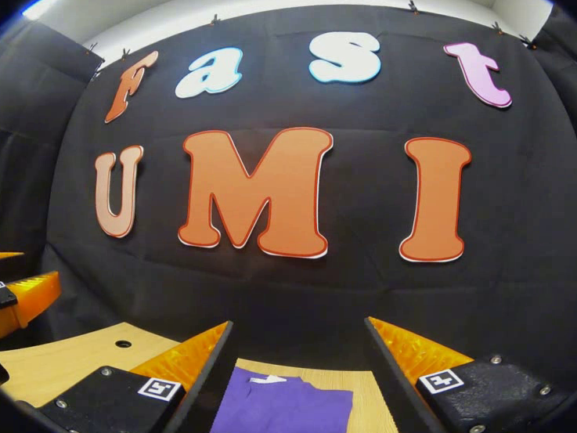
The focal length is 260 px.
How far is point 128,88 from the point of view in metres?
0.671

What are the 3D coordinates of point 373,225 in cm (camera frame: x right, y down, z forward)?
(17.0, 1.9, 48.4)

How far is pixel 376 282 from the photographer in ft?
1.613

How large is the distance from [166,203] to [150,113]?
0.337 meters

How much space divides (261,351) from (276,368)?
0.234ft

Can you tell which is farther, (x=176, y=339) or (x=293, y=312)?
(x=176, y=339)

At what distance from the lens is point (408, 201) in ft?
1.540

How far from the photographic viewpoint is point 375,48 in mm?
494

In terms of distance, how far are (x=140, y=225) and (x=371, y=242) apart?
0.585m

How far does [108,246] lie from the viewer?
25.12 inches

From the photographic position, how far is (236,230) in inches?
20.80

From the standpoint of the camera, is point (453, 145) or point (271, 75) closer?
point (453, 145)

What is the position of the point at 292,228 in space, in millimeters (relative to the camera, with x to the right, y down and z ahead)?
(8, 27, 507)

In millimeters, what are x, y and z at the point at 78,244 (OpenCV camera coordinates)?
(-767, 113, 671)

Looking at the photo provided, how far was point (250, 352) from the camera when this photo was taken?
1.928 feet

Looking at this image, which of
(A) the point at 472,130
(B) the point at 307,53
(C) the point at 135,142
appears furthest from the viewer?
(C) the point at 135,142

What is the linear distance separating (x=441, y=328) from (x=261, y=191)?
569 millimetres

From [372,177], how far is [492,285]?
0.430 meters

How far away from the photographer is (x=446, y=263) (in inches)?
18.08

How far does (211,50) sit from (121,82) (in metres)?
0.421

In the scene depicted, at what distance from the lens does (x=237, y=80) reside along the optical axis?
56.2cm

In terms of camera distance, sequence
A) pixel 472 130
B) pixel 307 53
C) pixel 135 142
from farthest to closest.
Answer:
1. pixel 135 142
2. pixel 307 53
3. pixel 472 130
